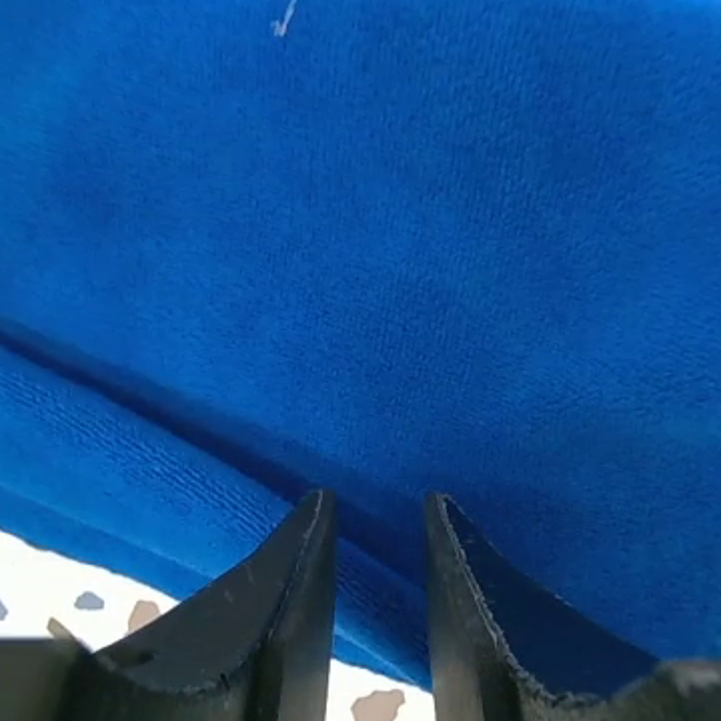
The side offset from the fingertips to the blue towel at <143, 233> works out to 0.049 metres to the left.
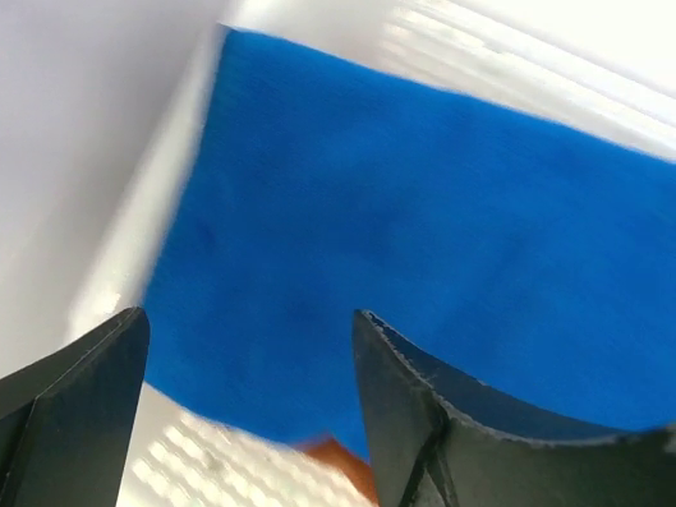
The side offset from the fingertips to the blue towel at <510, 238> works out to 0.108 metres to the right.
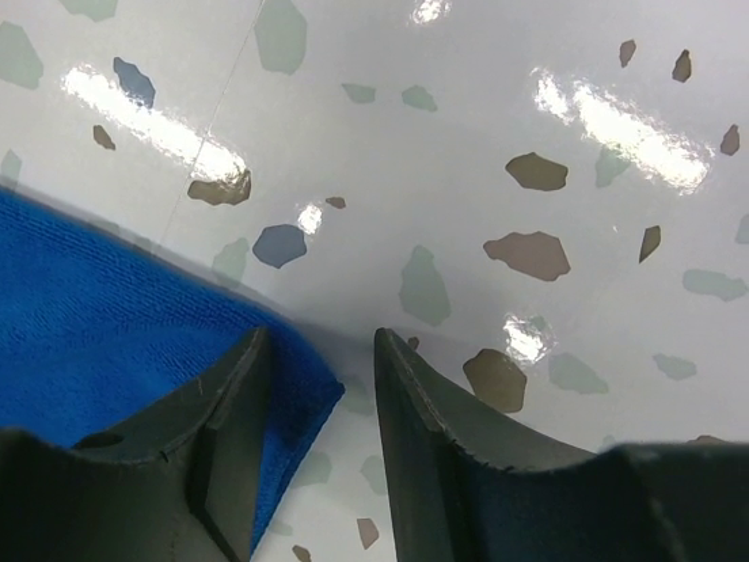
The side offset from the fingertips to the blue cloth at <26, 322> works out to 0.096 metres to the left.
